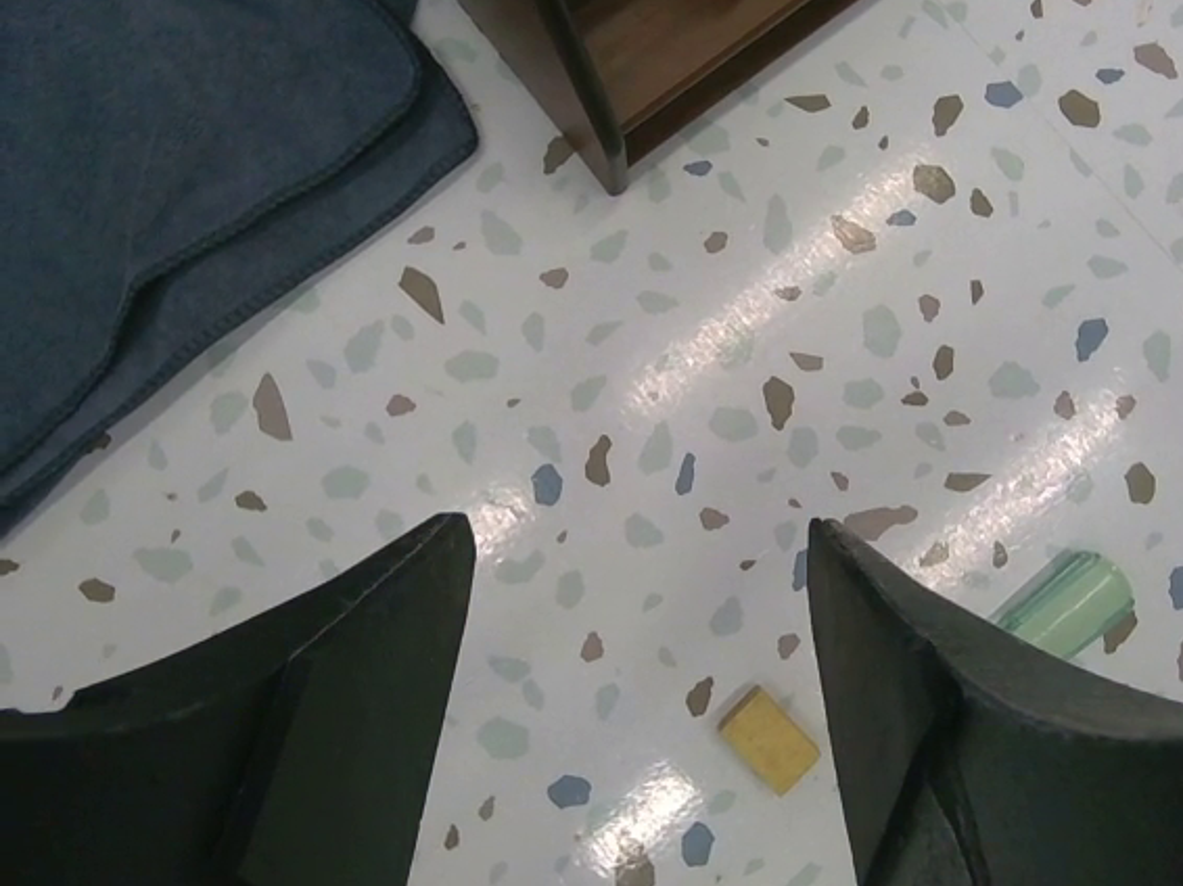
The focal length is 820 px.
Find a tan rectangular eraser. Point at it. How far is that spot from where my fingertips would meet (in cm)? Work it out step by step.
Where the fingertips would meet: pixel (637, 532), depth ≈ 14.8 cm
Tan rectangular eraser: pixel (759, 730), depth ≈ 29.5 cm
Forward = object depth - fingertip depth = 29.5 - 14.8 = 14.7 cm
Right of the fingertips ≈ 3.6 cm
Down from the fingertips ≈ 9.6 cm
Straight-line distance = √(forward² + right² + down²) = √(14.7² + 3.6² + 9.6²) = 17.9 cm
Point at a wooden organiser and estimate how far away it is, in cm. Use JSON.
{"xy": [634, 3], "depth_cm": 29.0}
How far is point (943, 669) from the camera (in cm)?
8.0
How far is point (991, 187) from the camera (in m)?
0.333
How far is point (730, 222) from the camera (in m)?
0.329
